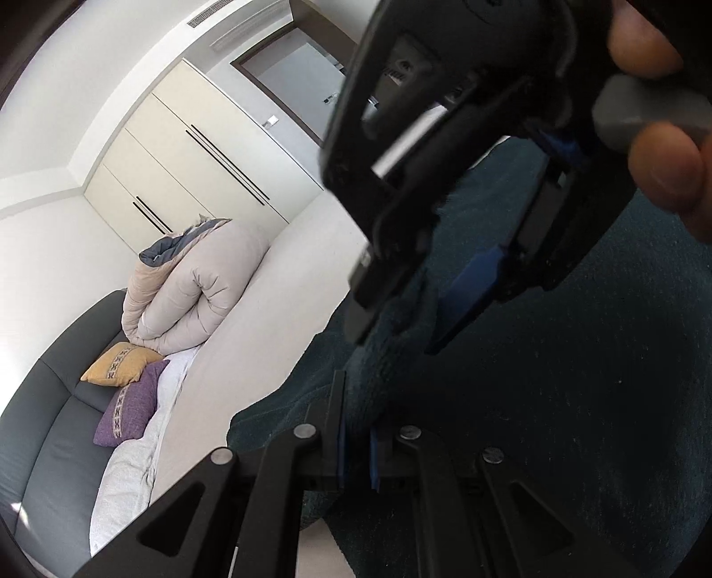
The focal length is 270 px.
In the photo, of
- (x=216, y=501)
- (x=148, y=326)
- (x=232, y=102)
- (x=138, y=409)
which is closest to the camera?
(x=216, y=501)

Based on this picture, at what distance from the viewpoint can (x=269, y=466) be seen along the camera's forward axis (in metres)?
0.06

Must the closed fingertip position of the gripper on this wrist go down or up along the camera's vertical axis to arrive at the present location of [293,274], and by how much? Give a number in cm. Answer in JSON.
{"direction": "up", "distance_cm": 10.8}

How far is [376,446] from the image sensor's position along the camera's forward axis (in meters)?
0.08

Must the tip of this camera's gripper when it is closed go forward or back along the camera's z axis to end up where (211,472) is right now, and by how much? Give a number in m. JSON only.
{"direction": "back", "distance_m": 0.074}

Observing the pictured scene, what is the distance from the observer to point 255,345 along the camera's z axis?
1.599 feet

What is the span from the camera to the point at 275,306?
56.2cm

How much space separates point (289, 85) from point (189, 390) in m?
3.54

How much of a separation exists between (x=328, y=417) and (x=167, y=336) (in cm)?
121.4

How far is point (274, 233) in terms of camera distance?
217.2cm

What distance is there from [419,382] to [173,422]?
76.3cm

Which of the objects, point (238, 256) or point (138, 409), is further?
point (238, 256)

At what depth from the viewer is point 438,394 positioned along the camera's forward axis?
16.3cm

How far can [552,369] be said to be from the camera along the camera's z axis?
0.12 meters

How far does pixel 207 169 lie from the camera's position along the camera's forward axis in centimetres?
181.5

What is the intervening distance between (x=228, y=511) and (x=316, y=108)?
3720 mm

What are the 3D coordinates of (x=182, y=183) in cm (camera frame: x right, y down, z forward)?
(-149.1, -104.2, 180.6)

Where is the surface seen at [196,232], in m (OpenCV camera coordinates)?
(-0.731, -0.334, 1.061)

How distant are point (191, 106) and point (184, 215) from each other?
101.1cm

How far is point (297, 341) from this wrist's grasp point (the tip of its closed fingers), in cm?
25.4

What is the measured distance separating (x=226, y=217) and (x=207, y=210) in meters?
0.19

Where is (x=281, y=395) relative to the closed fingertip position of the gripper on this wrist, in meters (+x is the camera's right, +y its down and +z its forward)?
(-0.079, 0.060, 0.138)

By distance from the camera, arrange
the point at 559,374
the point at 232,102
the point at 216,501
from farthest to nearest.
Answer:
1. the point at 232,102
2. the point at 559,374
3. the point at 216,501

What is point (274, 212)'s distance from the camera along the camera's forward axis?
6.898ft

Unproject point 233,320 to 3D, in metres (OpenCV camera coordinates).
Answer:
(-0.391, 0.047, 0.802)

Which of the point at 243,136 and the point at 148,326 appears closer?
the point at 148,326

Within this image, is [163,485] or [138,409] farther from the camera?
[138,409]
